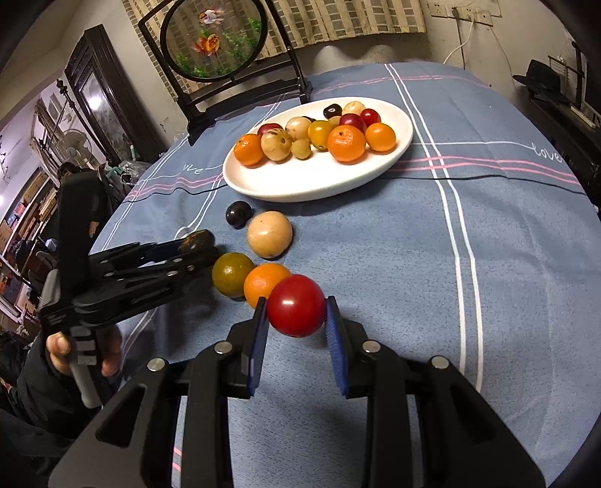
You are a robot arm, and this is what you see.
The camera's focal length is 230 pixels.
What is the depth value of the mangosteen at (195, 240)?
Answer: 0.216 meters
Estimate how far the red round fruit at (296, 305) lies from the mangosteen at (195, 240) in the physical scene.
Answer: 0.153 meters
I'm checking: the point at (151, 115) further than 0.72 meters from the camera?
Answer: Yes
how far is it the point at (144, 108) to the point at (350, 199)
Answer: 1.868 meters
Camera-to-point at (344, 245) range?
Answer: 0.193 meters
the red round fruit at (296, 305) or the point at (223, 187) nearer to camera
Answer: The red round fruit at (296, 305)
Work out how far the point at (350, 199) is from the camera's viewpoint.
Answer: 0.222 meters
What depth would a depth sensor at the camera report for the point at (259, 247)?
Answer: 0.203 meters
